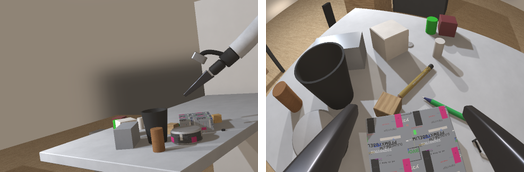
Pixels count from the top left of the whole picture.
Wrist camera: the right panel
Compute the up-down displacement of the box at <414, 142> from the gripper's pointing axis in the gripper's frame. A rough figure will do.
down by 6 cm
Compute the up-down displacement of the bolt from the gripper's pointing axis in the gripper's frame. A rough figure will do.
down by 9 cm
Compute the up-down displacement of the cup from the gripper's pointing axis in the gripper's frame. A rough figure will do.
up by 1 cm
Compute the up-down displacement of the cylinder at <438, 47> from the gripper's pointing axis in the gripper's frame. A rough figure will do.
up by 3 cm
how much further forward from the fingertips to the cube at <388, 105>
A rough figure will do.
9 cm
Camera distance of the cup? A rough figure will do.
22 cm
